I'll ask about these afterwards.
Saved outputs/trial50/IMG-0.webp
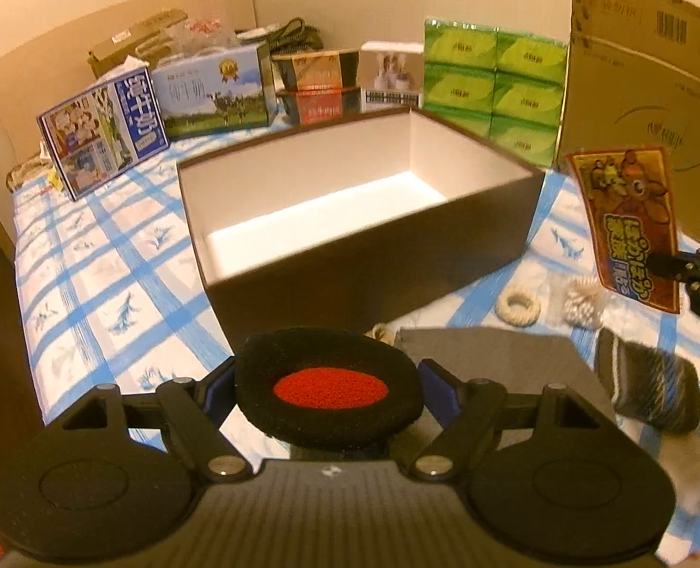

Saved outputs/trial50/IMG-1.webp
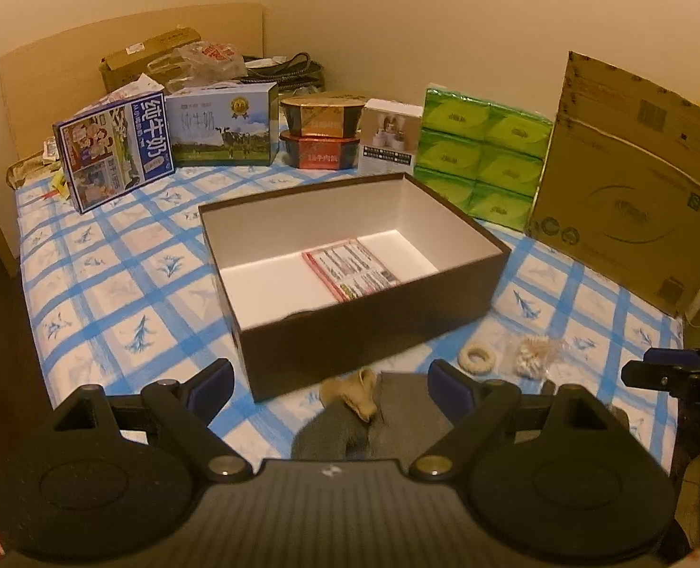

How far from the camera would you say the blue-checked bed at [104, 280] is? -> 18.5 inches
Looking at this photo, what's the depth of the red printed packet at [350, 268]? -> 21.3 inches
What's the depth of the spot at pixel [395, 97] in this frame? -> 49.9 inches
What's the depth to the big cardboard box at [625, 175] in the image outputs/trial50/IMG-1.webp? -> 18.5 inches
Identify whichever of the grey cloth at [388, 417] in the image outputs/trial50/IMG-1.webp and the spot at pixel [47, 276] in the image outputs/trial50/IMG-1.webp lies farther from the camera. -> the spot at pixel [47, 276] in the image outputs/trial50/IMG-1.webp
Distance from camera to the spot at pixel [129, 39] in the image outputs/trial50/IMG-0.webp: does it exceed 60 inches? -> no
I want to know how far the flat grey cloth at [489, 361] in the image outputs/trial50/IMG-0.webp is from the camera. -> 10.0 inches
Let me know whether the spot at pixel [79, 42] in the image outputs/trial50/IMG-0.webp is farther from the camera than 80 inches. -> no
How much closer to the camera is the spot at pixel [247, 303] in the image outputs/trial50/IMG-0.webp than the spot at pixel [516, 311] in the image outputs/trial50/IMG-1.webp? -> 10.2 inches
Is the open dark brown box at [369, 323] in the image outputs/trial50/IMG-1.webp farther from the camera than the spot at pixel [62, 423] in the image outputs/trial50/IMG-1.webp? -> yes
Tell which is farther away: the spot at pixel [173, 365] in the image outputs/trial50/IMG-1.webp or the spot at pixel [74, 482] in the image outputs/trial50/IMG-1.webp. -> the spot at pixel [173, 365] in the image outputs/trial50/IMG-1.webp
